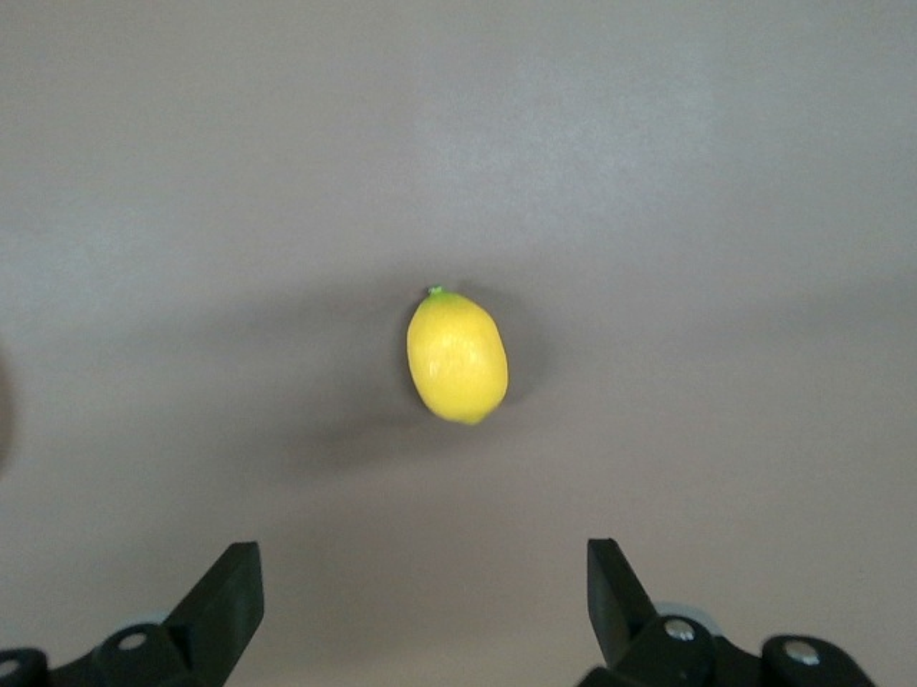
Query: Is the breadth of the lemon smaller than 0.13 m?
Result: Yes.
Query: Can you tell how far the lemon is from the camera in m?
Result: Somewhere near 0.337 m.
